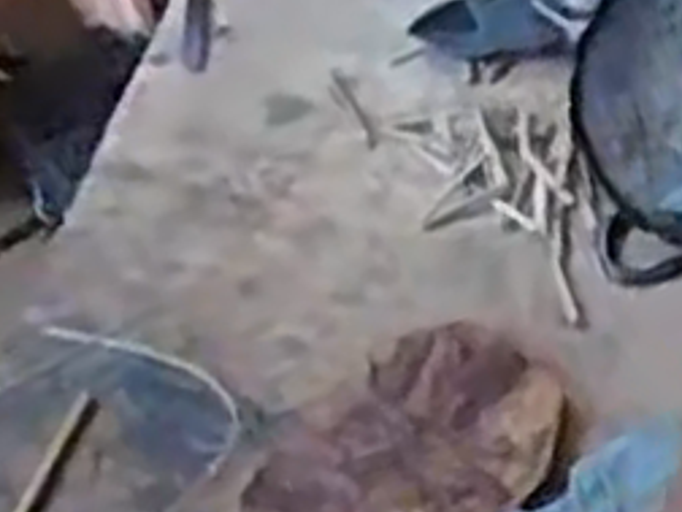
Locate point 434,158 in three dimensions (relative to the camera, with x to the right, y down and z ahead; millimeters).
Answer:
(33, -34, 610)

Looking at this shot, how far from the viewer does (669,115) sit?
569 mm

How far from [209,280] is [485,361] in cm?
10.3

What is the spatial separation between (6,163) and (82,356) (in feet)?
1.581

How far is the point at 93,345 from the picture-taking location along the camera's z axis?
58.6 cm

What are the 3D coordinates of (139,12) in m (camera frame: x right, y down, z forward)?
(-0.120, -0.149, 1.087)

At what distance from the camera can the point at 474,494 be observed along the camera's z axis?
0.525 meters

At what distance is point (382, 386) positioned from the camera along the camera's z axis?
54.5 centimetres

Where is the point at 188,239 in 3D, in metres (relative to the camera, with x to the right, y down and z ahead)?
(-0.051, -0.005, 0.605)

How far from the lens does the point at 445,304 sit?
572 millimetres

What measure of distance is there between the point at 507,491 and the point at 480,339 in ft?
0.181

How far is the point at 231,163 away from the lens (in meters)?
0.620

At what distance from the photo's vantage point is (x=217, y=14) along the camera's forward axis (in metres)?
0.654

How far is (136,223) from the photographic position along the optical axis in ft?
2.005

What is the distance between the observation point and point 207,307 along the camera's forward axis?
0.589 m

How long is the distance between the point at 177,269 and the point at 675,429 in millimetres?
206
